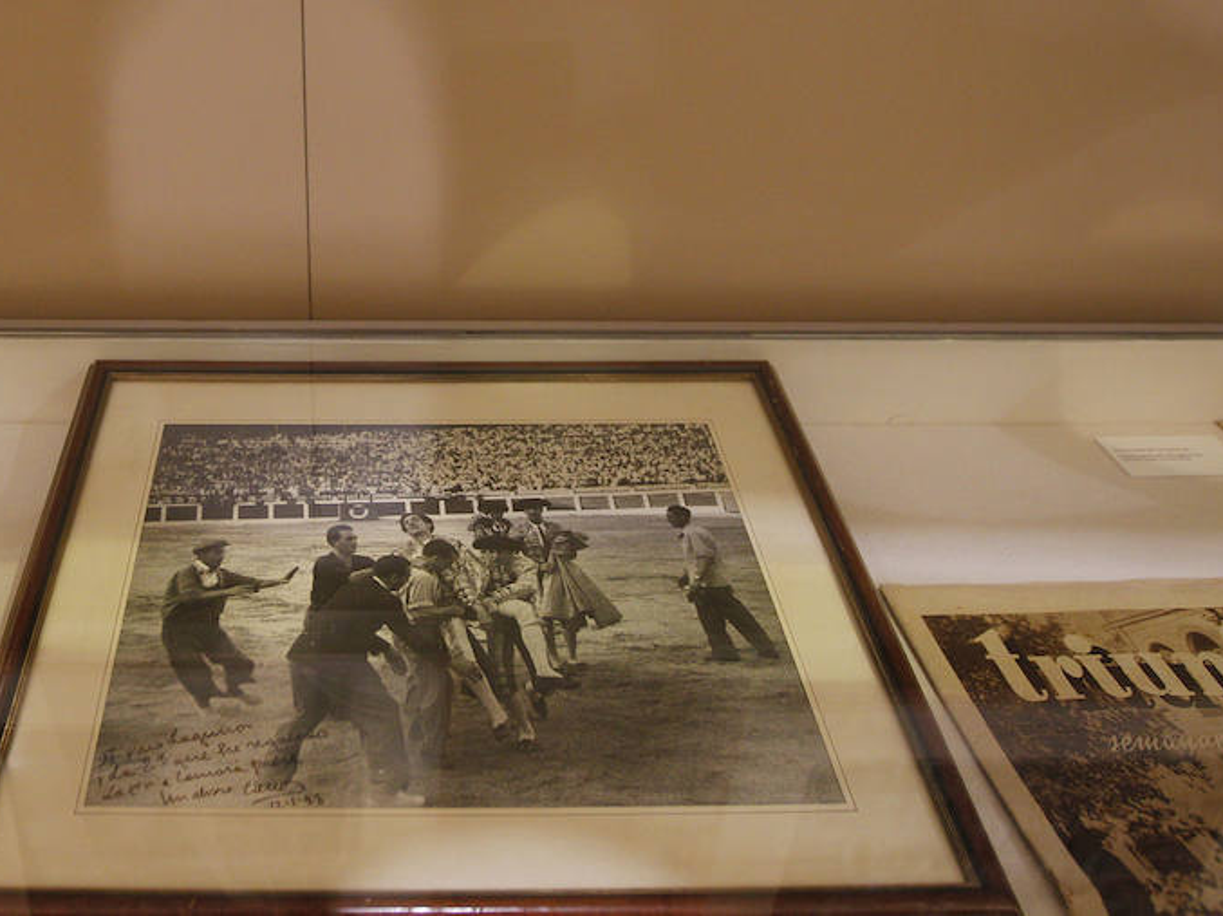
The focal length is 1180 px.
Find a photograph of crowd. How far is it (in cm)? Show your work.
Position in the image: (450, 629)
Opposite edges: (125, 624), (786, 640)
Apparent size = √((786 - 125)² + (640 - 624)²) = 661 px
True size ≈ 33.9 cm
Distance = focal length · true size / apparent size = 1180 · 33.9 / 661 = 60.5 cm
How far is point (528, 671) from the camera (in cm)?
59.6
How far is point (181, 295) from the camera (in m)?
0.79
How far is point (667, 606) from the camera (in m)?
0.63
